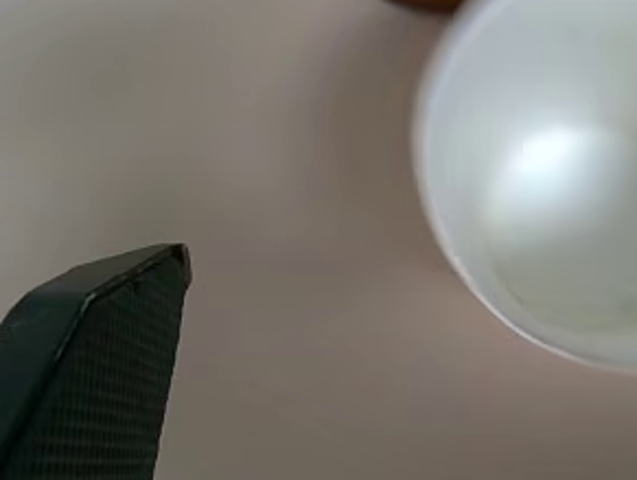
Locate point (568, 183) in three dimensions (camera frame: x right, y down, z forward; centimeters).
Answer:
(6.2, -1.4, 21.1)

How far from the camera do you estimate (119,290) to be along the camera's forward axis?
8.3cm

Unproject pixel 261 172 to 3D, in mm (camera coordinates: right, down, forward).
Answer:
(-14, -18, 226)

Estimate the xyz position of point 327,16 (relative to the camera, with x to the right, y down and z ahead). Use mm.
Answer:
(3, -60, 231)

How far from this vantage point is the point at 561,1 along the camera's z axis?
15.4cm

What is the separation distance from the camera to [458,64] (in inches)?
5.90

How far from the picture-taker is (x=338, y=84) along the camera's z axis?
0.747 feet

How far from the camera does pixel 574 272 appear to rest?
0.683 ft

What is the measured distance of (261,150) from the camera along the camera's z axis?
0.228 m

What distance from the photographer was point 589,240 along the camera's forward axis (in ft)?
0.685

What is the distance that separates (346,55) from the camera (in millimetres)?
229

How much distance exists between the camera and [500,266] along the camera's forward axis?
211 mm
